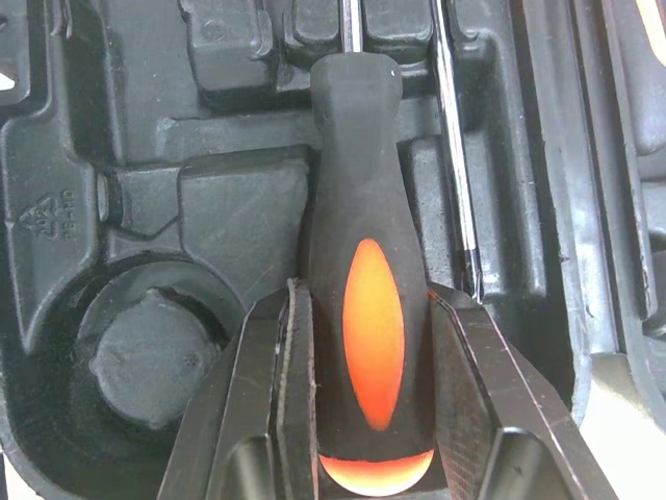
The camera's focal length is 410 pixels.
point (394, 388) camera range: 77 mm.
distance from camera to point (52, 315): 109 mm.
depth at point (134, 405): 106 mm.
